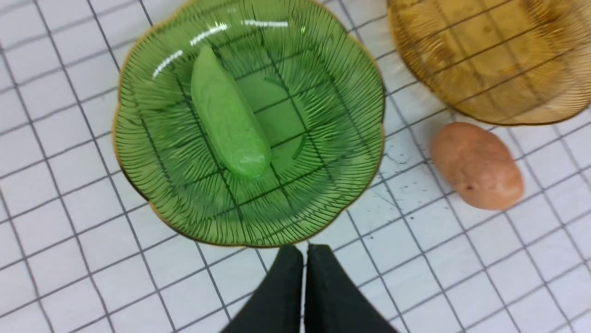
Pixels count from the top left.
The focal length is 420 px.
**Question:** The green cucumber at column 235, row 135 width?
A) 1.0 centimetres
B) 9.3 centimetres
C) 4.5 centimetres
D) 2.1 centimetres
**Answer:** C

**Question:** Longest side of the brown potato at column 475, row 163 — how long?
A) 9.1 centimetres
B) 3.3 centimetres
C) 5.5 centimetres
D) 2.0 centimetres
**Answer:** A

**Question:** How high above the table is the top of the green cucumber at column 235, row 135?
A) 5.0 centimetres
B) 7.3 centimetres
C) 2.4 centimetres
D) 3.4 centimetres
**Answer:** A

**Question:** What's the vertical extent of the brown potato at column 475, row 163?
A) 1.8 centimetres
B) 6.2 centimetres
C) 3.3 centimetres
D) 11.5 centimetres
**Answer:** B

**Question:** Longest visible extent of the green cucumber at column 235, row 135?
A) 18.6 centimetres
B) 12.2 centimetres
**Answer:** B

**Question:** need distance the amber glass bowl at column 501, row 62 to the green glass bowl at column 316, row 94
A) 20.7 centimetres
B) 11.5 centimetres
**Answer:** A

